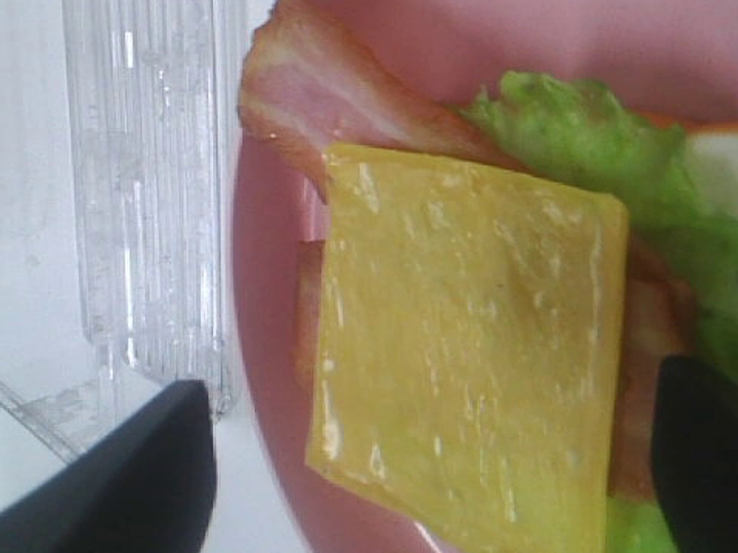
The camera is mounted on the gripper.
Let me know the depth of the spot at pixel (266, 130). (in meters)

0.200m

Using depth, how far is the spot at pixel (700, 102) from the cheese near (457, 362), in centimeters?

7.2cm

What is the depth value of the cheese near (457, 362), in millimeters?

165mm

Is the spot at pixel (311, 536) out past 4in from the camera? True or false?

true

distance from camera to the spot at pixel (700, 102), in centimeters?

14.5cm

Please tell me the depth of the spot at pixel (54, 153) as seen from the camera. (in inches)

14.7in

